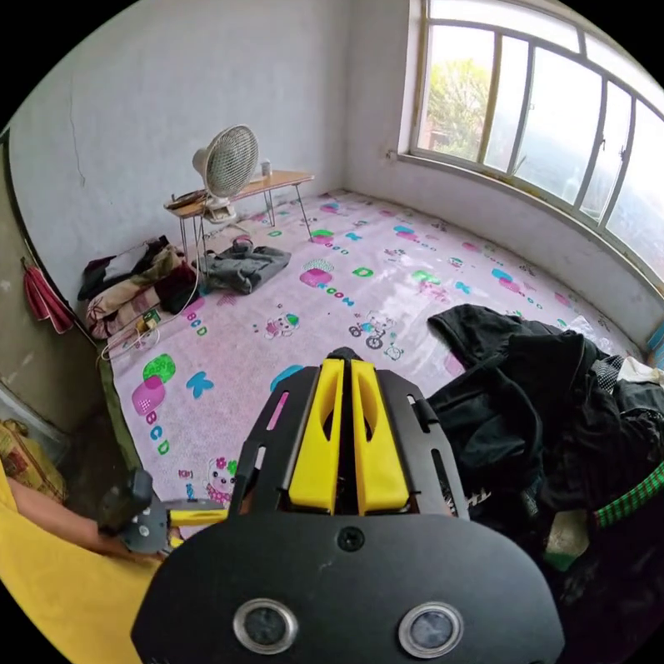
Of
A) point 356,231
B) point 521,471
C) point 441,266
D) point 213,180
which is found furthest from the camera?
point 356,231

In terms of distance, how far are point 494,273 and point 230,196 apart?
5.135 ft

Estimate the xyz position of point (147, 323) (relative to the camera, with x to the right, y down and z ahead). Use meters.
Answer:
(-0.878, -0.063, 0.923)

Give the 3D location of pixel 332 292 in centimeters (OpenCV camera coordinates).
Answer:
(0.3, -18.4, 109.8)

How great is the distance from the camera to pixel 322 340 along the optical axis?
890 millimetres

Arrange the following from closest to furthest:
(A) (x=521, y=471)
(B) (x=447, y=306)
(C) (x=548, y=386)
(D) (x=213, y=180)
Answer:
(A) (x=521, y=471), (C) (x=548, y=386), (D) (x=213, y=180), (B) (x=447, y=306)

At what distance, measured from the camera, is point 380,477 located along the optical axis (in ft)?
0.191

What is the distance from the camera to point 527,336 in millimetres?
596

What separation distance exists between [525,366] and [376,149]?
7.718 feet

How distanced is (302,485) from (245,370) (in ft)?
2.625

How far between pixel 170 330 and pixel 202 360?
0.296 m

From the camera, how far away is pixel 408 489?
0.179 ft

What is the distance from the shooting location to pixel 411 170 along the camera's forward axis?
183.4 centimetres

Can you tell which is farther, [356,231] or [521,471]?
[356,231]

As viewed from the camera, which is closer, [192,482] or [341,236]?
[192,482]

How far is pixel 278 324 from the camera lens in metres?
0.954

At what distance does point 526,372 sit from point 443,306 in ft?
1.796

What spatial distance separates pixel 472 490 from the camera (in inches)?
18.44

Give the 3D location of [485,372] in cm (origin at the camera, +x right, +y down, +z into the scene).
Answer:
(48.6, 11.9, 63.7)

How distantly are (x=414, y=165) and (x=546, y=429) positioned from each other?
2.249m

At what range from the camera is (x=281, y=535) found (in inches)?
1.58

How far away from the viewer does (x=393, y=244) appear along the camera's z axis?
58.44 inches

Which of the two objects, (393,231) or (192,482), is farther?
(393,231)
